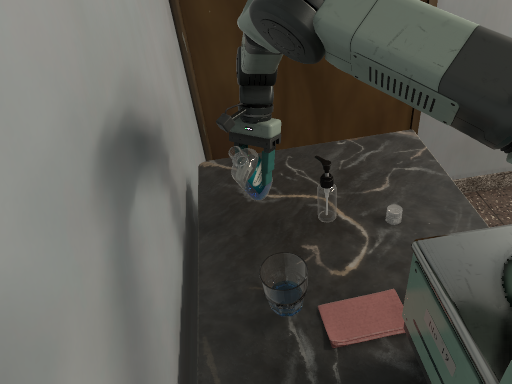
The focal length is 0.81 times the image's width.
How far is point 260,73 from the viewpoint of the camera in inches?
28.83

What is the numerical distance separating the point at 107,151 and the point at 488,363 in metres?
0.478

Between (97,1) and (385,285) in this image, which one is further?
(385,285)

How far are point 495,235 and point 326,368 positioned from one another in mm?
322

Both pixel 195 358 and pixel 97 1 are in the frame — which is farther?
pixel 195 358

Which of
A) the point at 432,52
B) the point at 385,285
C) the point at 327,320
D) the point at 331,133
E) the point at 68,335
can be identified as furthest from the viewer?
the point at 331,133

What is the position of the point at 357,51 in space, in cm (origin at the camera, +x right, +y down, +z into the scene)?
(10.0, -13.8, 41.3)

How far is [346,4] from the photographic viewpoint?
0.417m

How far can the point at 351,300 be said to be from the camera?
73.8 centimetres

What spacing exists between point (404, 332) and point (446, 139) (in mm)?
1358

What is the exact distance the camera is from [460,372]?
44.4 centimetres

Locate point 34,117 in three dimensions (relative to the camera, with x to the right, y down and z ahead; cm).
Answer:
(-18.7, -6.3, 35.5)

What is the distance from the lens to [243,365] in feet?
2.218

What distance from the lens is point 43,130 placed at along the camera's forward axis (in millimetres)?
367

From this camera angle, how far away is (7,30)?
0.333m

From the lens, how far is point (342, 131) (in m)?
1.741

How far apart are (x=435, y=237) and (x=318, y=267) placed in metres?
0.320

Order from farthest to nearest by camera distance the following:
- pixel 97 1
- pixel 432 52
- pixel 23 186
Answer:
pixel 97 1
pixel 432 52
pixel 23 186

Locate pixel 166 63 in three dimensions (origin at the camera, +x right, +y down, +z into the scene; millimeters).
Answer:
(-238, -342, 1117)

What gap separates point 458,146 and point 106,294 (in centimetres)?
177.9

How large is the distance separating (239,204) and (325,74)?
81.3cm

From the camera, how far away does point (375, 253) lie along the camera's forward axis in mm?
824
